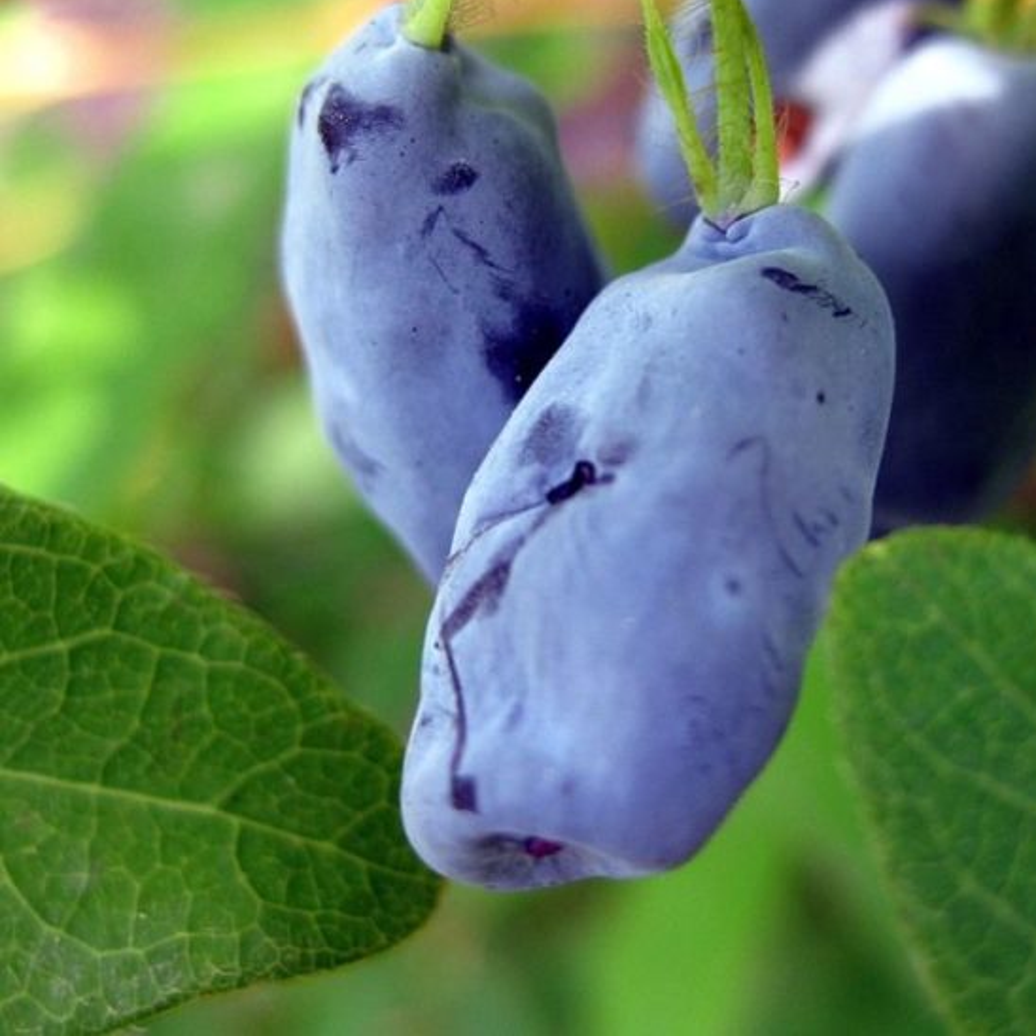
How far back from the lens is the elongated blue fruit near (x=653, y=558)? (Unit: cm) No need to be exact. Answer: Roughly 7 cm
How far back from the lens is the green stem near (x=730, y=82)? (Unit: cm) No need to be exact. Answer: Roughly 8 cm
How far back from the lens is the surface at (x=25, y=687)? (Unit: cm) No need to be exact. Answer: Roughly 9 cm
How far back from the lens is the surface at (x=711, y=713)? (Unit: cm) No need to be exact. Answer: Roughly 7 cm
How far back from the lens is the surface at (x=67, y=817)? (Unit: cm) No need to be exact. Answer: Roughly 9 cm
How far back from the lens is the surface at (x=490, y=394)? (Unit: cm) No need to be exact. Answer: Roughly 8 cm
